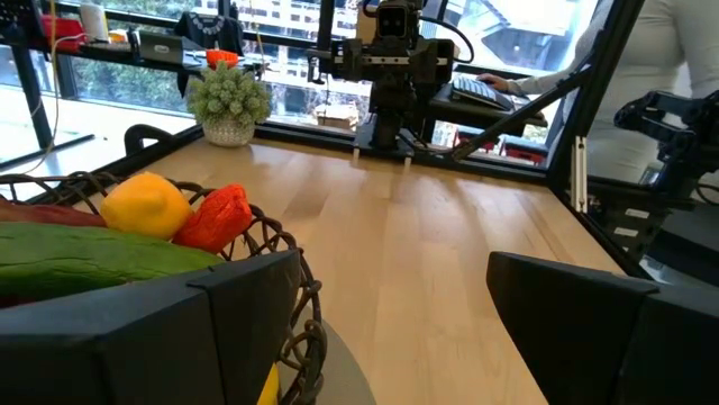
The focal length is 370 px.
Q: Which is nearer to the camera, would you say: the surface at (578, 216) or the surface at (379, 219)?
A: The surface at (379, 219) is in front.
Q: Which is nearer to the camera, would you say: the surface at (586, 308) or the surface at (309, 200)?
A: The surface at (586, 308) is in front.
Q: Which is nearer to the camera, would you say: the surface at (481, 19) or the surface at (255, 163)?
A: The surface at (255, 163) is in front.
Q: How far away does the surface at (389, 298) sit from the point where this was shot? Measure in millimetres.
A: Around 364 millimeters.
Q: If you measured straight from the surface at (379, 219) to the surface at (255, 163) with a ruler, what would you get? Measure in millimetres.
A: ~270 millimeters
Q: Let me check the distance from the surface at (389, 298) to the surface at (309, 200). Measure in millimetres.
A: The distance is about 229 millimeters.
